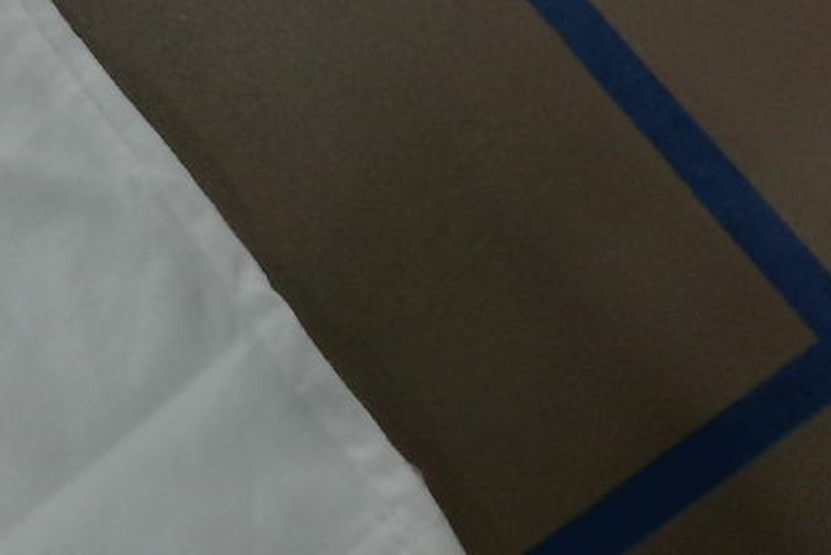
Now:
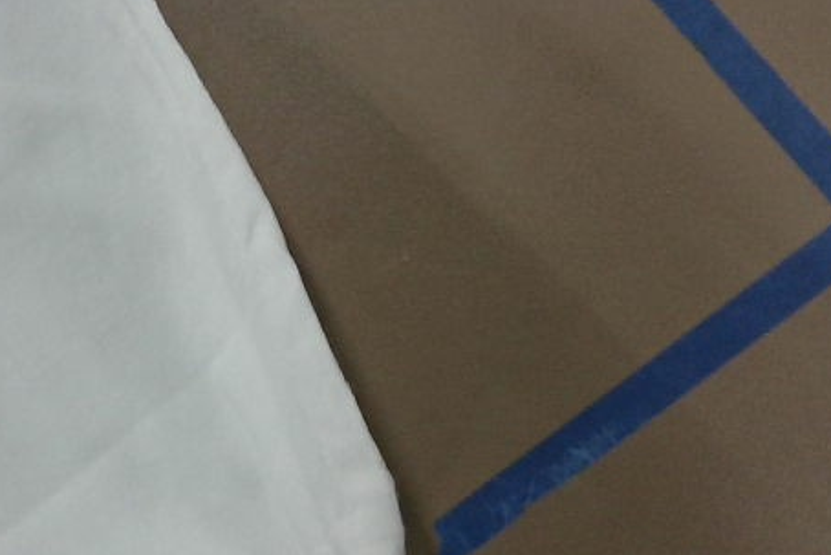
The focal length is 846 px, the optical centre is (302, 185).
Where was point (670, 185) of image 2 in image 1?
[626, 296]
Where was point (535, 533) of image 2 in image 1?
out of view
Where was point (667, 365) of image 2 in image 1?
[620, 504]
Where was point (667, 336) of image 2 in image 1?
[621, 469]
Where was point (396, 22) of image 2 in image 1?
[331, 106]
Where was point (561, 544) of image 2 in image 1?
out of view
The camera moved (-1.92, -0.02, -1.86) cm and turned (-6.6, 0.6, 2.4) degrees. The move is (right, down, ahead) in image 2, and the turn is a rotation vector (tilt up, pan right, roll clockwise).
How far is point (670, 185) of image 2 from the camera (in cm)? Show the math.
Match in image 1: (626, 296)
Lens distortion: small
With the camera's turn undone = (626, 296) rotated by (6.6, -0.6, -2.4) degrees = (616, 184)
Disparity in x = 616 − 670 = -54 px
Pixels from centre = 616 − 302 = 314 px
Depth = (focal length × move right − pixels from centre × move ahead) / disparity = (846 × (-1.92) − 314 × (-1.86)) / (-54) = (-1624.32 − (-584.04)) / (-54) = -1040.28 / (-54) = 19.3 cm
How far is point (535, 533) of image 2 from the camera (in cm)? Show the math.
Match in image 1: out of view, so can't triangulate
Depth ≈ 18.7 cm
